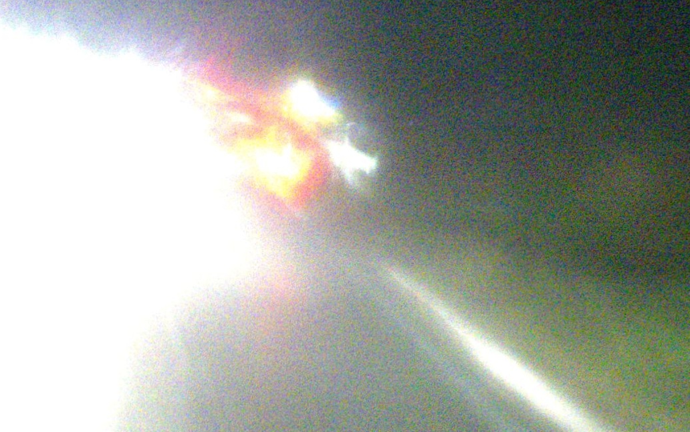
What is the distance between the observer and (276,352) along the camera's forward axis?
14787mm

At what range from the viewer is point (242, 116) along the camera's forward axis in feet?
88.8

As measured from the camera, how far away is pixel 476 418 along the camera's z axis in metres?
11.4

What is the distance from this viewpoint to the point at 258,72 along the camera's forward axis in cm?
2716

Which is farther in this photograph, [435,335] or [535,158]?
[535,158]

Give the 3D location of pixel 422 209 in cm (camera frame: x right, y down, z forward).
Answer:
(97, -8, 2869)

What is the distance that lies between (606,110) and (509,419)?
2013 cm

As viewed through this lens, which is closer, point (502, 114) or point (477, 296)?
point (477, 296)

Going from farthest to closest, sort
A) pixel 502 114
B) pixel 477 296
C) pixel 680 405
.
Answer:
pixel 502 114
pixel 477 296
pixel 680 405

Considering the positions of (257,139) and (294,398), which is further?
(257,139)

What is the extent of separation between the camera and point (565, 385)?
1202 centimetres

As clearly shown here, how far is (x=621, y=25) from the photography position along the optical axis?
29.5m

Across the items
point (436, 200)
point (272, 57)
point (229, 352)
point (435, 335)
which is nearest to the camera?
point (229, 352)

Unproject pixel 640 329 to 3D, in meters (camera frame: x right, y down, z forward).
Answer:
(1.67, 0.64, 13.05)

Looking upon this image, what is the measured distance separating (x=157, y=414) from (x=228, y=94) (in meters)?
16.4

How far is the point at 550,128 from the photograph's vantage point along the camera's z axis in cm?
3683

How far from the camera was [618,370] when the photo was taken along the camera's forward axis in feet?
38.1

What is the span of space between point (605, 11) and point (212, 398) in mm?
18205

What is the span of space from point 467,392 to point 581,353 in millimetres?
741

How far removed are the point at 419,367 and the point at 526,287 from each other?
2.31 metres

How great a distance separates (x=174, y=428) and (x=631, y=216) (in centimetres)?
1663

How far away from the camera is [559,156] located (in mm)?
33834

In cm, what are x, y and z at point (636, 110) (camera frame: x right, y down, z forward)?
(386, -138, 3059)
